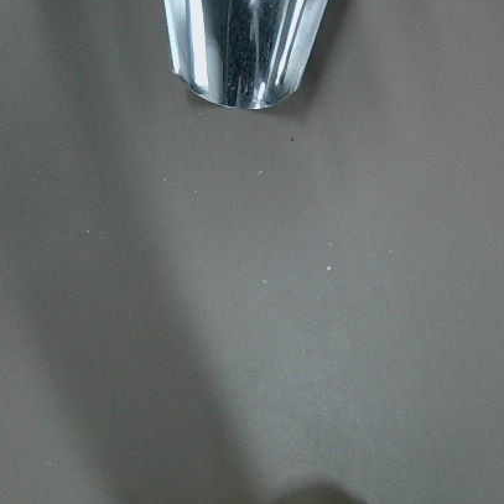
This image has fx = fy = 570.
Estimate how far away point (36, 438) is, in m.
0.349
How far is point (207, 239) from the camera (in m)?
0.341
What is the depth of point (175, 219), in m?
0.339
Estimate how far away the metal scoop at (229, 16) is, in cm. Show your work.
Actual size ≈ 8.4 cm
Edges: (165, 16), (323, 16)
Size in pixels = 323 − 165 = 158 px
Depth = focal length × actual size ÷ size in pixels = 570 × 8.4 ÷ 158 = 30.3 cm
